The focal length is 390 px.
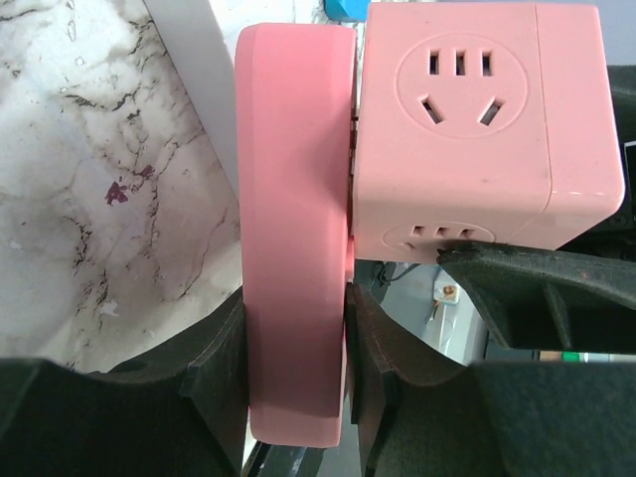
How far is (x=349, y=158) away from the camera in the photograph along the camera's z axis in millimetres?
106

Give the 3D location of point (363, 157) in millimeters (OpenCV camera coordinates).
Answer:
(10, -20, 91)

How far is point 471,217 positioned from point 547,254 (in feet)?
0.11

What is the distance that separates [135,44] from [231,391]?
13.5 centimetres

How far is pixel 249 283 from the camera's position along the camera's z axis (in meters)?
0.11

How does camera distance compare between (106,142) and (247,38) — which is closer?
(247,38)

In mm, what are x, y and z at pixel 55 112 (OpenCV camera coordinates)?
(-88, -43, 127)

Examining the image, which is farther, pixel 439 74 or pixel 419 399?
pixel 439 74

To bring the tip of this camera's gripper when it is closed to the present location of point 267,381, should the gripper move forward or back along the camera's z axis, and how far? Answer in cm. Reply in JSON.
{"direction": "back", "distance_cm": 2.8}

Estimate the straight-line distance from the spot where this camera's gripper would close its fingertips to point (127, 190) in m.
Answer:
0.08

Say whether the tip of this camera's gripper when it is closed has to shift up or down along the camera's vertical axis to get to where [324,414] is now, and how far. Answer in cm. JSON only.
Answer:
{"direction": "down", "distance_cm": 3.6}

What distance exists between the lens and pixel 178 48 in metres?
0.16

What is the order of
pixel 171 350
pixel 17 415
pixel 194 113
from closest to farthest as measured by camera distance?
pixel 17 415
pixel 171 350
pixel 194 113

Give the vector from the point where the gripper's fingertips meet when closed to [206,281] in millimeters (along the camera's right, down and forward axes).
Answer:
(-54, 2, 58)

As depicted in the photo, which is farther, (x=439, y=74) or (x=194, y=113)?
(x=194, y=113)

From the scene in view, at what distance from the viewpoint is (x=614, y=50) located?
1.803 ft

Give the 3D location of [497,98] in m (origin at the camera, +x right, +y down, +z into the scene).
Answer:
(0.042, -0.034, 0.092)

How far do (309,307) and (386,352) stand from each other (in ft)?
0.12

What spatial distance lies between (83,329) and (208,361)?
0.327 ft

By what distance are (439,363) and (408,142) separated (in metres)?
0.05

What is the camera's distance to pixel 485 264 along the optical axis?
0.352ft

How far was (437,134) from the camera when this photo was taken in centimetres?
9.0

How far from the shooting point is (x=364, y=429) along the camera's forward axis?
0.09 meters

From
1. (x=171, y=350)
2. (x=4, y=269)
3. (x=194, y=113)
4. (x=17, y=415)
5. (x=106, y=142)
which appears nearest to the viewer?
(x=17, y=415)

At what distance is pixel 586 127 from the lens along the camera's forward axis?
0.09m

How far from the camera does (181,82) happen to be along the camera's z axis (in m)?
0.17

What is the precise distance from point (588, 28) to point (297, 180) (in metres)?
0.08
